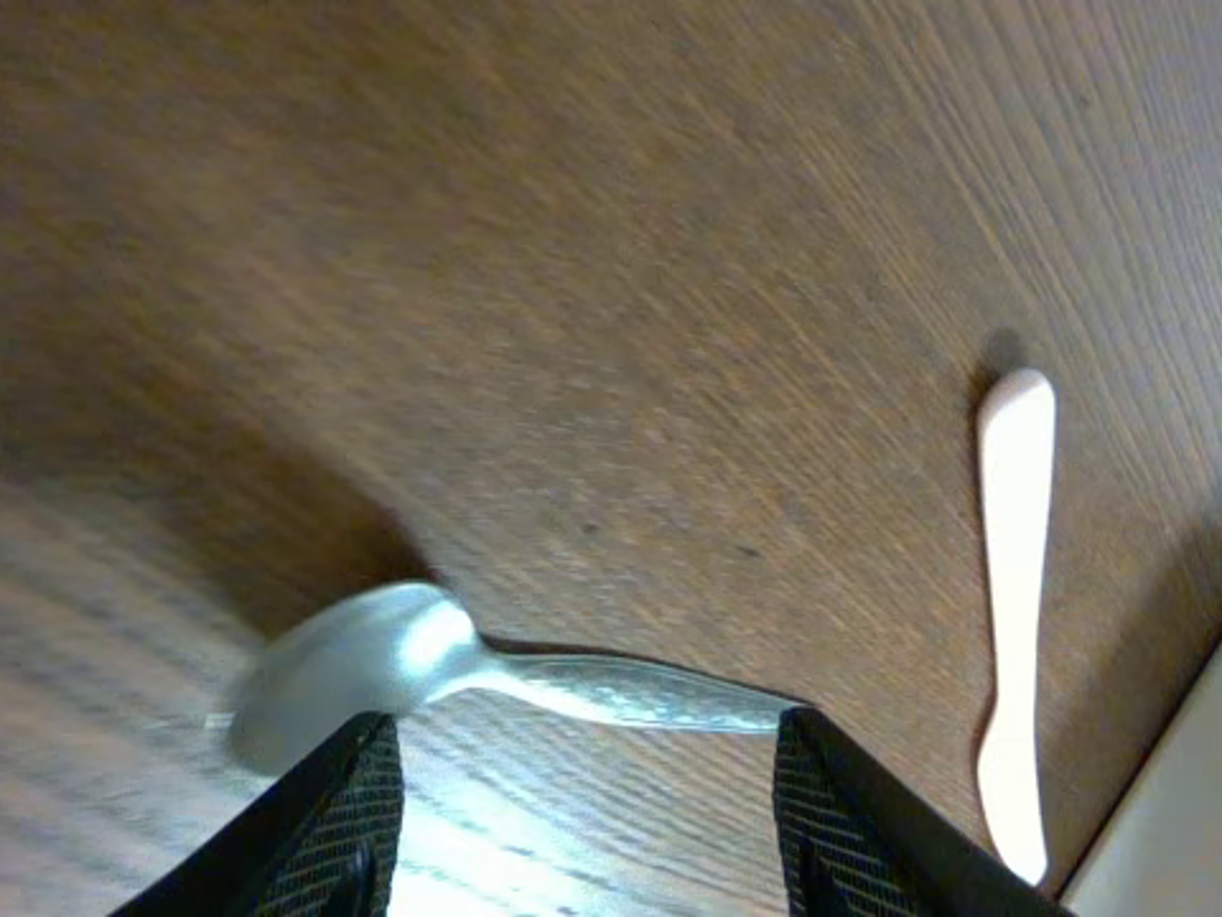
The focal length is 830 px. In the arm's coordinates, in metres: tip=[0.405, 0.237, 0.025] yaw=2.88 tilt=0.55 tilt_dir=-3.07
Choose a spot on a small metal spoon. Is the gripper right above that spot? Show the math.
Small metal spoon: at (390, 650)
Going straight down, the gripper lands at: (466, 623)
Offset right in the image ≈ -0.012 m
Offset up in the image ≈ 0.000 m
Image right, in the arm's axes = (cos(yaw), sin(yaw)) = (cos(2.88), sin(2.88)) = (-0.966, 0.259)
Image up, in the arm's axes = (-sin(yaw), cos(yaw)) = (-0.259, -0.966)
Move = offset right · image right + offset up · image up = -0.012 · (-0.966, 0.259) + 0.000 · (-0.259, -0.966) = (0.012, -0.003) m
Target = tip + move = (0.405, 0.237) + (0.012, -0.003) = (0.417, 0.234) m
Length of the move = √(0.012² + (-0.003)²) = 0.012 m
Lined up (within 0.02 m)? 0.012 < 0.02, so yes
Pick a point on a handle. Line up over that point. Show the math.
Handle: at (604, 689)
Going straight down, the gripper lands at: (466, 623)
Offset right in the image ≈ 0.026 m
Offset up in the image ≈ -0.019 m
Image right, in the arm's axes = (cos(yaw), sin(yaw)) = (cos(2.88), sin(2.88)) = (-0.966, 0.259)
Image up, in the arm's axes = (-sin(yaw), cos(yaw)) = (-0.259, -0.966)
Move = offset right · image right + offset up · image up = 0.026 · (-0.966, 0.259) + (-0.019) · (-0.259, -0.966) = (-0.020, 0.025) m
Target = tip + move = (0.405, 0.237) + (-0.020, 0.025) = (0.385, 0.262) m
Length of the move = √((-0.020)² + 0.025²) = 0.032 m
Lined up already (within 0.02 m)? 0.032 ≥ 0.02, so no
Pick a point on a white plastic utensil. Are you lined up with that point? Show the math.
White plastic utensil: at (1017, 408)
Going straight down, the gripper lands at: (466, 623)
Offset right in the image ≈ 0.127 m
Offset up in the image ≈ 0.021 m
Image right, in the arm's axes = (cos(yaw), sin(yaw)) = (cos(2.88), sin(2.88)) = (-0.966, 0.259)
Image up, in the arm's axes = (-sin(yaw), cos(yaw)) = (-0.259, -0.966)
Move = offset right · image right + offset up · image up = 0.127 · (-0.966, 0.259) + 0.021 · (-0.259, -0.966) = (-0.128, 0.013) m
Target = tip + move = (0.405, 0.237) + (-0.128, 0.013) = (0.277, 0.250) m
Length of the move = √((-0.128)² + 0.013²) = 0.129 m
Lined up (within 0.02 m)? 0.129 ≥ 0.02, so no
